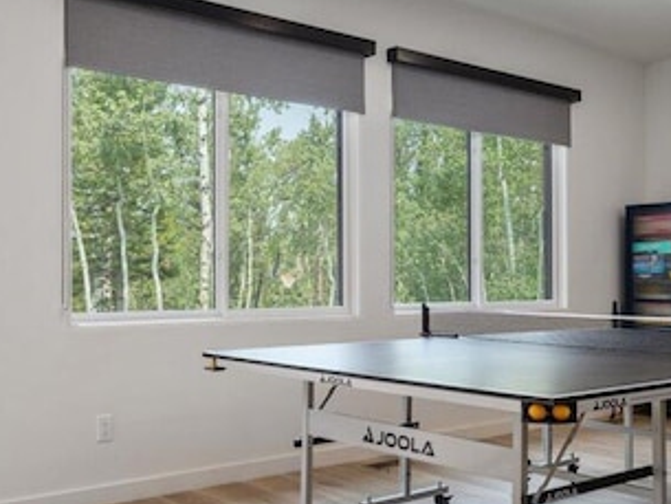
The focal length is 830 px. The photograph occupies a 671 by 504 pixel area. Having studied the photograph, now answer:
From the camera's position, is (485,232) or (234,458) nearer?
(234,458)

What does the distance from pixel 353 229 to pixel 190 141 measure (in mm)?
1150

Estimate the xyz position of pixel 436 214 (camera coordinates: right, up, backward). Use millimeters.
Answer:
(668, 244, -5719)

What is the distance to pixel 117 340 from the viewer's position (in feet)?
12.8

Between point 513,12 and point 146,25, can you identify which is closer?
point 146,25

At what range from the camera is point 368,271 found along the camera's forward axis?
16.5 feet

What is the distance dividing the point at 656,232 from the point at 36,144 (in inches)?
196

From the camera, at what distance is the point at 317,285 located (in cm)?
493

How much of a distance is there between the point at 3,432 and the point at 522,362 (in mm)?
2209

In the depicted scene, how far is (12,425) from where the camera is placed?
139 inches

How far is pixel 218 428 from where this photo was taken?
14.0ft

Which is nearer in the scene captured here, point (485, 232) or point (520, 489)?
point (520, 489)

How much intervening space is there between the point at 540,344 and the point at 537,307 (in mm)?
2787

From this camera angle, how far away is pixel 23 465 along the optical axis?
3.55 meters

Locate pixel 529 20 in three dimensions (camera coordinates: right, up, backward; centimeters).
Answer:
(134, 161, -610)

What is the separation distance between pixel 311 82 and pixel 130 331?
1.76m

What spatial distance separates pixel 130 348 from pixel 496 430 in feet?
9.38

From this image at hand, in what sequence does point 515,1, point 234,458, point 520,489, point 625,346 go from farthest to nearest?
point 515,1 → point 234,458 → point 625,346 → point 520,489

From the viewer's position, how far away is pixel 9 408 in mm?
3529

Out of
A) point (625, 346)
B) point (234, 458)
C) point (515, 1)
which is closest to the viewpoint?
point (625, 346)

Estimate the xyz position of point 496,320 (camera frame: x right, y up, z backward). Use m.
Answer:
(0.89, -0.39, -4.74)

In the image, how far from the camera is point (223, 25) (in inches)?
170

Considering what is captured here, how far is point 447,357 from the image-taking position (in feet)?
10.0
